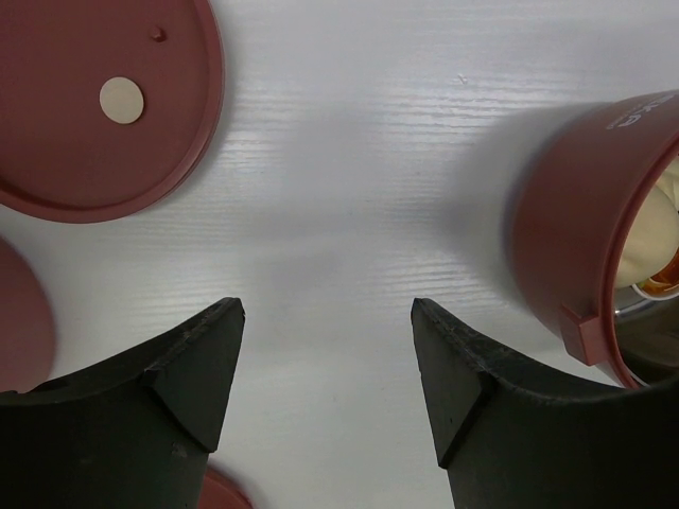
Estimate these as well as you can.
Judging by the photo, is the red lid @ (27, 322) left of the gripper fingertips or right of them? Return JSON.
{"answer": "left"}
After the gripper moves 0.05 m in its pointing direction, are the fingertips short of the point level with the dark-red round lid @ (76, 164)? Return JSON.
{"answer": true}
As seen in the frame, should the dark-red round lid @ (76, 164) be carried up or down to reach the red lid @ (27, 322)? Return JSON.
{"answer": "down"}
